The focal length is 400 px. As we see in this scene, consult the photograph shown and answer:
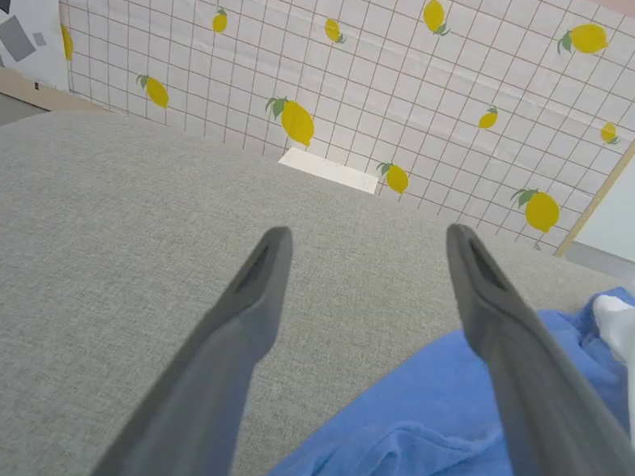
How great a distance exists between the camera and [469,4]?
68.4cm

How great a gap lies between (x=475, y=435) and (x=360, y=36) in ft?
2.478

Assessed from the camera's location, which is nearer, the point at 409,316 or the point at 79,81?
the point at 409,316

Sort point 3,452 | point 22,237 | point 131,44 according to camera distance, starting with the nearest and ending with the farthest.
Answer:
point 3,452, point 22,237, point 131,44

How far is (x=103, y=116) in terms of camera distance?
42.2cm

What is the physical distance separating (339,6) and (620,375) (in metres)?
0.752

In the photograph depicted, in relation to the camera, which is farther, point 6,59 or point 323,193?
point 6,59

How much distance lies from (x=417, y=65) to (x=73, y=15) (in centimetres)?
77.6

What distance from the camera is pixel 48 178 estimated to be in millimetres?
310

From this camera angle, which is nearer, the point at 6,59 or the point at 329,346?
the point at 329,346

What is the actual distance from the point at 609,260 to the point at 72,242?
1275mm

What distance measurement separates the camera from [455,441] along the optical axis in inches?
7.57

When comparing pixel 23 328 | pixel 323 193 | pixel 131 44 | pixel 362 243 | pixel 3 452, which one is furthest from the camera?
pixel 131 44

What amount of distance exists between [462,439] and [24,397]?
19.9cm

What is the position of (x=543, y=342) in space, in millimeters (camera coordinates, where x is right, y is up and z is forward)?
(46, -21, 78)

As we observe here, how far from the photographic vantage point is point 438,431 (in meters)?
0.196

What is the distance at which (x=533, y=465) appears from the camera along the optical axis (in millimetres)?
66

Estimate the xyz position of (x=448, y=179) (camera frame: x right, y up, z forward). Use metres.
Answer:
(0.295, 0.134, 0.880)

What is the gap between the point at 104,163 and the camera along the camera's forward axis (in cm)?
34.2

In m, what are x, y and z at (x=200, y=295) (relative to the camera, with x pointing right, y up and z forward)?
(-0.068, -0.033, 0.243)

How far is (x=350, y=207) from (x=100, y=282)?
209 mm

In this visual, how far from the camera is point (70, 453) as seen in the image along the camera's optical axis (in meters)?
0.168

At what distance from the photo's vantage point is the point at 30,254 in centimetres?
24.4
